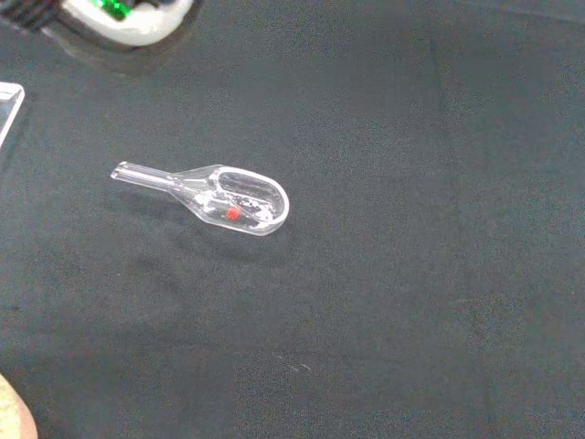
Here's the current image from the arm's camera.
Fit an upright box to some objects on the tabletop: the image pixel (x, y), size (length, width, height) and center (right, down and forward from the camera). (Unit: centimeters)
- clear plastic scoop: [235, 198]; [10.8, 3.2, 1.6]; [-5.7, -1.7, 34.0] cm

